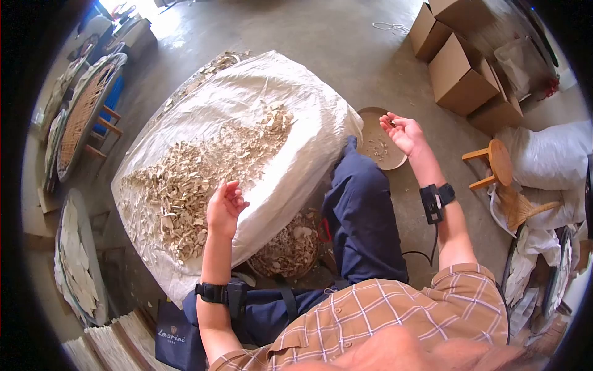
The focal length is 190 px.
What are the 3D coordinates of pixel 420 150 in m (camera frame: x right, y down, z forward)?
(0.219, -0.091, 0.326)

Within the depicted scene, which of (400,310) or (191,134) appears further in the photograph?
(191,134)

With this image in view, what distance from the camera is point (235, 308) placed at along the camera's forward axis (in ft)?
0.926

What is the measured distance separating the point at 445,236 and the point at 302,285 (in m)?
0.588

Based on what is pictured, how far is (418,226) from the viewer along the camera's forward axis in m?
0.782

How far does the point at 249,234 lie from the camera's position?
45.1cm

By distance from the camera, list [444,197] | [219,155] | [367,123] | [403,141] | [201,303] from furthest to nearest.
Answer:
[367,123]
[219,155]
[403,141]
[444,197]
[201,303]

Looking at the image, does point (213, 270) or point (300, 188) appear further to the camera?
point (300, 188)

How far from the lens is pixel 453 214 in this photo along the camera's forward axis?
11.30 inches

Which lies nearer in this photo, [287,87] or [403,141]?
[403,141]

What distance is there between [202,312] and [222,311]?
0.044 metres

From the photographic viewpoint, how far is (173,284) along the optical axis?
0.430 m

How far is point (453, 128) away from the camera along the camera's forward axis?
32.50 inches

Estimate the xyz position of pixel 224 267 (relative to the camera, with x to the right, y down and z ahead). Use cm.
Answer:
(-15.8, 13.1, 30.9)

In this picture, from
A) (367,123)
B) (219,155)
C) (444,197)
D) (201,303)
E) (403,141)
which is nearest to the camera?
(201,303)

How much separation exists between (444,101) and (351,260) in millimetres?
1064

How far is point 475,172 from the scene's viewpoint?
0.816 metres

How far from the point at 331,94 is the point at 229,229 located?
44.0cm

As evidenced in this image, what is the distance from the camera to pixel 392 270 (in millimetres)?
368

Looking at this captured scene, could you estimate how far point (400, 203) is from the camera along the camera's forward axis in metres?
0.780

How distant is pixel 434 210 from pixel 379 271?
0.188 metres

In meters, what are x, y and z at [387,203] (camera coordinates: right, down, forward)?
(0.150, 0.013, 0.348)

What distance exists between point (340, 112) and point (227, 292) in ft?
1.642
